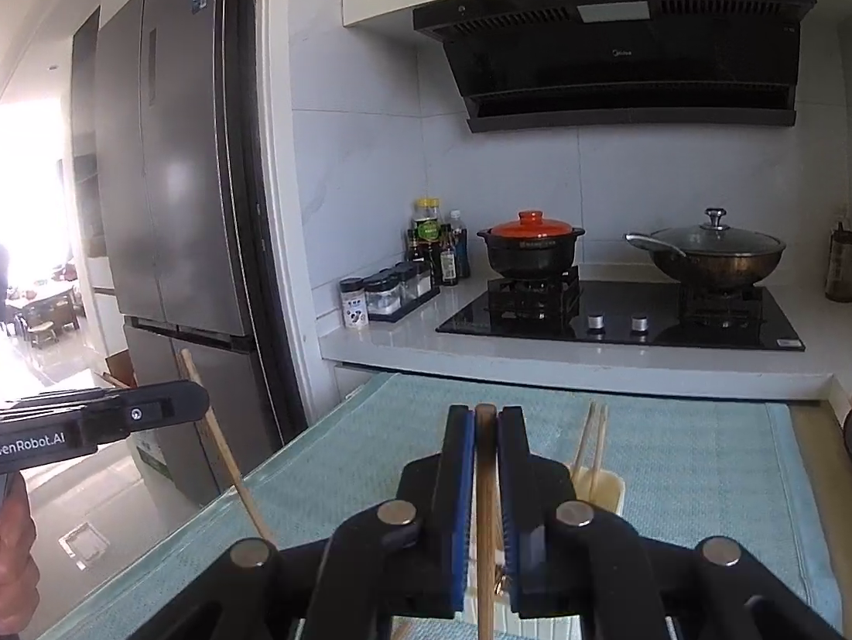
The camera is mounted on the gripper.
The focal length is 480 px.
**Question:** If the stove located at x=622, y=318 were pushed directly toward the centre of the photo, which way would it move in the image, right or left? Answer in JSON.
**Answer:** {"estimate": "left"}

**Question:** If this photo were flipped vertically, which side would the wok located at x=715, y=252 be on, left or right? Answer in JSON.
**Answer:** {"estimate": "right"}

